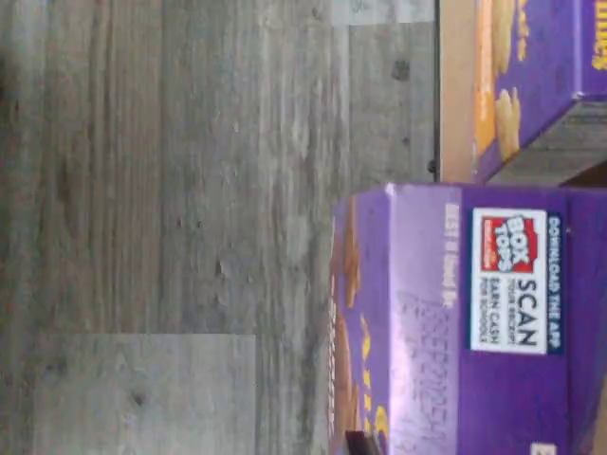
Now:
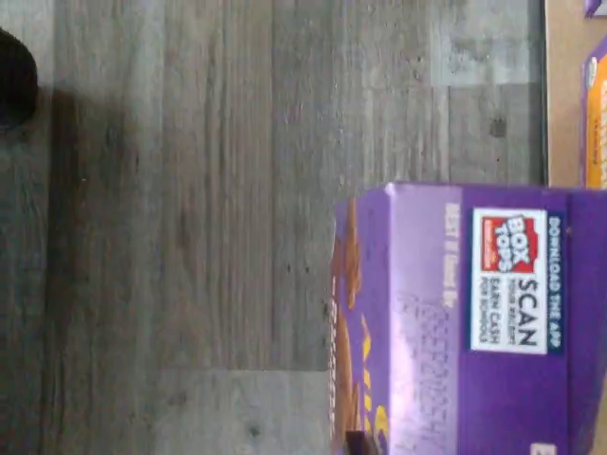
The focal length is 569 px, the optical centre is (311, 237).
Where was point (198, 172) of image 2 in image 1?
[82, 119]
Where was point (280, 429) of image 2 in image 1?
[166, 396]
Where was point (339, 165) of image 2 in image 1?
[233, 111]
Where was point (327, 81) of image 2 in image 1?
[221, 20]
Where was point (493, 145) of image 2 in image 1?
[396, 89]
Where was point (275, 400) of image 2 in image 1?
[162, 365]
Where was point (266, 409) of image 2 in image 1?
[153, 374]
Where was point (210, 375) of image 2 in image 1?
[92, 339]
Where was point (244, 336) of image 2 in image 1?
[129, 297]
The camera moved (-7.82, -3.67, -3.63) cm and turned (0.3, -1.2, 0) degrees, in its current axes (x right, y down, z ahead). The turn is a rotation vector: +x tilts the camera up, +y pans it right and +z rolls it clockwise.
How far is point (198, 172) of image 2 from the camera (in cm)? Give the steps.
Match in image 1: (82, 119)
Lens distortion: small
With the camera's turn undone = (82, 119) rotated by (-0.3, 1.2, 0) degrees = (96, 123)
Shift in x = 96 − 198 = -102 px
Pixels from centre = 96 − 311 = -215 px
Depth = (focal length × move right − pixels from centre × move ahead) / shift = (569 × (-7.82) − (-215) × (-3.63)) / (-102) = (-4449.58 − 780.45) / (-102) = -5230.03 / (-102) = 51.3 cm
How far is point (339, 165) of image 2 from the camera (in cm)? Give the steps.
Match in image 1: (233, 111)
Lens distortion: small
With the camera's turn undone = (233, 111) rotated by (-0.3, 1.2, 0) degrees = (245, 114)
Shift in x = 245 − 339 = -94 px
Pixels from centre = 245 − 311 = -66 px
Depth = (focal length × move right − pixels from centre × move ahead) / shift = (569 × (-7.82) − (-66) × (-3.63)) / (-94) = (-4449.58 − 239.58) / (-94) = -4689.16 / (-94) = 49.9 cm
